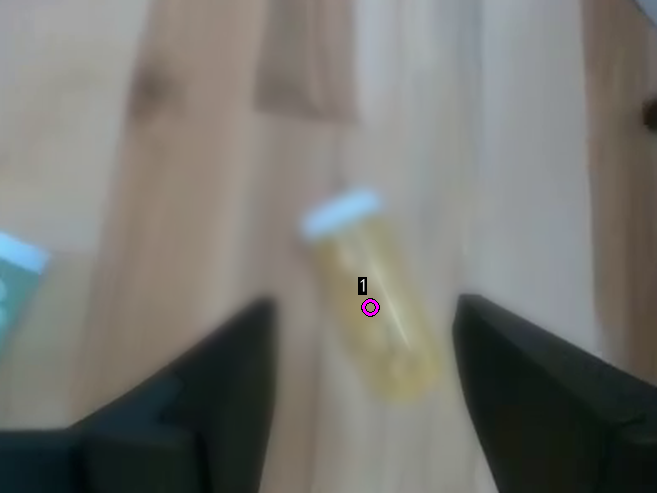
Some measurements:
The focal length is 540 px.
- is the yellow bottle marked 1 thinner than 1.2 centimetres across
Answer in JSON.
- {"result": false}
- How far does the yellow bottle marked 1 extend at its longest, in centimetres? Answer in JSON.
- {"result_cm": 7.2}
